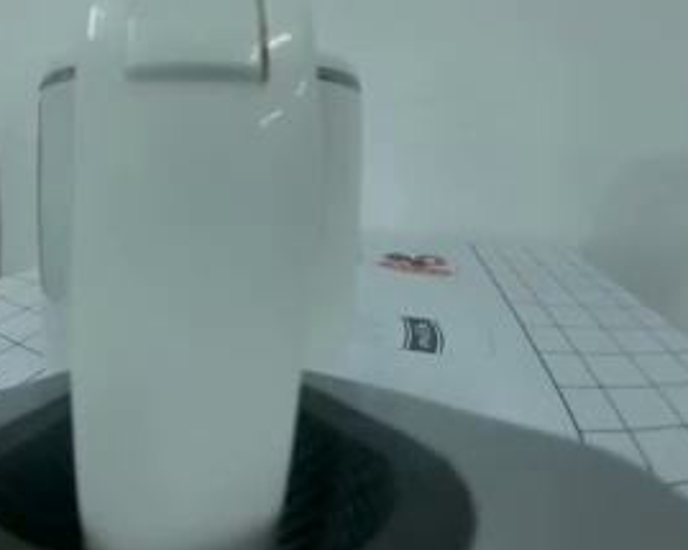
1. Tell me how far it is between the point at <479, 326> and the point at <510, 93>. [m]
0.542
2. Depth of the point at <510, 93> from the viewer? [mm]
790
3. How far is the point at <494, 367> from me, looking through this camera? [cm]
42.8
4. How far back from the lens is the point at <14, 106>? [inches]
32.2
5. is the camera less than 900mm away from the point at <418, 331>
yes
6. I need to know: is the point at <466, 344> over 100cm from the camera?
no
